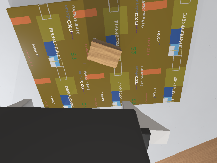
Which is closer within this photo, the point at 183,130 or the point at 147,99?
the point at 147,99

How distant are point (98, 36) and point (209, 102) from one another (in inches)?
9.09

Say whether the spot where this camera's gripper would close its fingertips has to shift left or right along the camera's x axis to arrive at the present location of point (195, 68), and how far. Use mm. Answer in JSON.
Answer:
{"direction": "right", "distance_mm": 176}

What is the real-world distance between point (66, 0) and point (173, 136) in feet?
1.03

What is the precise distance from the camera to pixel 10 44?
18.6 centimetres

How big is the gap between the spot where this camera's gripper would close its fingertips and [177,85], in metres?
0.16

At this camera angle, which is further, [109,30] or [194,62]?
[194,62]

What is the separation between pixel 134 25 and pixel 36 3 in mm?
134

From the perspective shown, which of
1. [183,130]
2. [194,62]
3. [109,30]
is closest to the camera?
[109,30]

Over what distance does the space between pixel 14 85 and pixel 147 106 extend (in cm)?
24.3

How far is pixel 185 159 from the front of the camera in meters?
1.25

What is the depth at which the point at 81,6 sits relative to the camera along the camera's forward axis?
15.5 cm

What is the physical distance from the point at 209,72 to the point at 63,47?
237 mm

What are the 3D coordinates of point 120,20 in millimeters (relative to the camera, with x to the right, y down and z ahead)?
(16, -80, 162)

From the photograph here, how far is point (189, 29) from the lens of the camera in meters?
0.17

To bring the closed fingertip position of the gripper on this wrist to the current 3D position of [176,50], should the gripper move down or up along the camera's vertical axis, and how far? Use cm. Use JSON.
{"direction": "up", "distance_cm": 6.9}

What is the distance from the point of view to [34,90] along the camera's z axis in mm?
220

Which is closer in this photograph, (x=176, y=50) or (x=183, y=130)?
(x=176, y=50)

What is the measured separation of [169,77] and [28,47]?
8.62 inches

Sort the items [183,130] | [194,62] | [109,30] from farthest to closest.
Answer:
1. [183,130]
2. [194,62]
3. [109,30]

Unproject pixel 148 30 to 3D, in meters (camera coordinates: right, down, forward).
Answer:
(0.054, -0.069, 0.167)

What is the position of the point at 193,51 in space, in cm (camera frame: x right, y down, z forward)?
(13.1, -4.6, 18.7)

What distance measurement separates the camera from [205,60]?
0.19 metres

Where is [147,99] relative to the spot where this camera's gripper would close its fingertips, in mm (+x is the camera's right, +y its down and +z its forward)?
(103, 7, 79)

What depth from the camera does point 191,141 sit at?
27.2cm

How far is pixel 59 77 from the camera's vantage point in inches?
7.78

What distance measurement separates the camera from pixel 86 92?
0.21 m
